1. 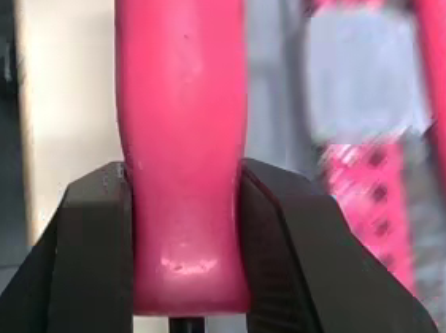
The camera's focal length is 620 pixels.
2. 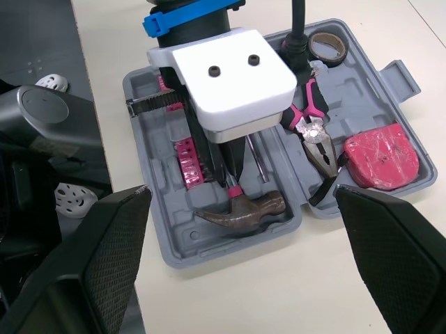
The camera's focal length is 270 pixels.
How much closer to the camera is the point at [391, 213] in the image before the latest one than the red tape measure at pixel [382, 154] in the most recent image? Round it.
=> 4 inches
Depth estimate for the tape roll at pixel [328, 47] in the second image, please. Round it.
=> 11 inches
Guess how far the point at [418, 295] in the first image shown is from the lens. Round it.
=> 6 inches
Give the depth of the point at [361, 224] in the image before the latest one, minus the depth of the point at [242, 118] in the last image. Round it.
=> 1 inch
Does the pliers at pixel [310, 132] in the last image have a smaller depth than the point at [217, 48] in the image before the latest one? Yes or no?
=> no
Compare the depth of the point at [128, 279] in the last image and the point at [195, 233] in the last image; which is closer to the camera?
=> the point at [128, 279] in the last image
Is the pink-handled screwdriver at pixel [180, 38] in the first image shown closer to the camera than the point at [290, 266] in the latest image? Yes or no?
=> yes
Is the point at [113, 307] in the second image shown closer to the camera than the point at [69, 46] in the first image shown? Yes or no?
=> yes
